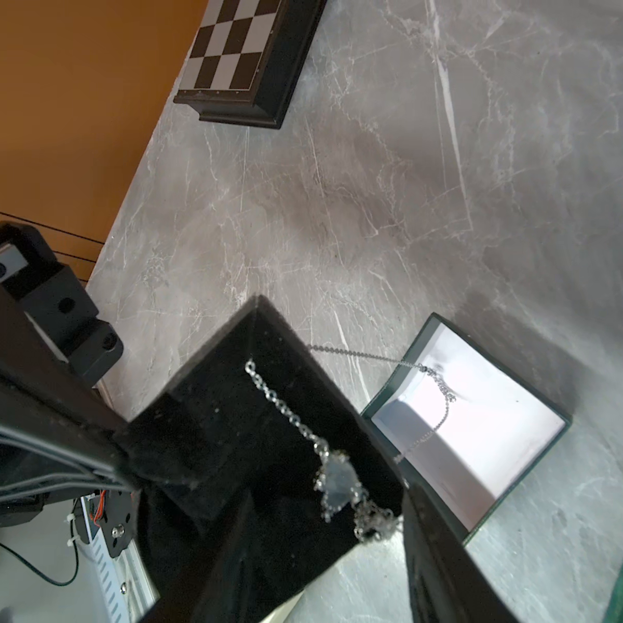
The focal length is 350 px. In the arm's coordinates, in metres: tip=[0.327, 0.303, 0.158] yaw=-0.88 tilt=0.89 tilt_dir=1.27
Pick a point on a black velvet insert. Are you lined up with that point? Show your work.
Black velvet insert: pixel (209, 444)
Where the gripper would land if it went straight down: (330, 503)
Gap right in the picture ≈ -0.023 m
Gap up in the picture ≈ 0.015 m
Picture right, in the arm's axes = (cos(yaw), sin(yaw)) = (cos(-0.88), sin(-0.88)) = (0.637, -0.771)
Picture up, in the arm's axes = (-sin(yaw), cos(yaw)) = (0.771, 0.637)
Move = gap right * picture right + gap up * picture up = -0.023 * (0.637, -0.771) + 0.015 * (0.771, 0.637) = (-0.003, 0.027) m
Target = tip + move = (0.327, 0.303) + (-0.003, 0.027) = (0.324, 0.330) m
Length of the move = sqrt((-0.003)^2 + 0.027^2) = 0.027 m
Lined up (within 0.02 m)? 0.027 >= 0.02, so no
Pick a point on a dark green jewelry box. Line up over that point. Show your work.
Dark green jewelry box: pixel (409, 357)
Where the gripper would land if it went straight down: (330, 503)
Gap right in the picture ≈ -0.028 m (measured parallel to the ground, though from here the point appears right of the landing spot)
Gap up in the picture ≈ 0.051 m
Picture right, in the arm's axes = (cos(yaw), sin(yaw)) = (cos(-0.88), sin(-0.88)) = (0.637, -0.771)
Picture up, in the arm's axes = (-sin(yaw), cos(yaw)) = (0.771, 0.637)
Move = gap right * picture right + gap up * picture up = -0.028 * (0.637, -0.771) + 0.051 * (0.771, 0.637) = (0.021, 0.054) m
Target = tip + move = (0.327, 0.303) + (0.021, 0.054) = (0.348, 0.357) m
Length of the move = sqrt(0.021^2 + 0.054^2) = 0.058 m
Lined up before moving (within 0.02 m)? 0.058 >= 0.02, so no
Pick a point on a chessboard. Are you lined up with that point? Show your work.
Chessboard: pixel (243, 63)
Where the gripper would land if it went straight down: (330, 503)
Gap right in the picture ≈ -0.169 m
Gap up in the picture ≈ 0.326 m
Picture right, in the arm's axes = (cos(yaw), sin(yaw)) = (cos(-0.88), sin(-0.88)) = (0.637, -0.771)
Picture up, in the arm's axes = (-sin(yaw), cos(yaw)) = (0.771, 0.637)
Move = gap right * picture right + gap up * picture up = -0.169 * (0.637, -0.771) + 0.326 * (0.771, 0.637) = (0.144, 0.338) m
Target = tip + move = (0.327, 0.303) + (0.144, 0.338) = (0.471, 0.641) m
Length of the move = sqrt(0.144^2 + 0.338^2) = 0.367 m
Lined up (within 0.02 m)? 0.367 >= 0.02, so no
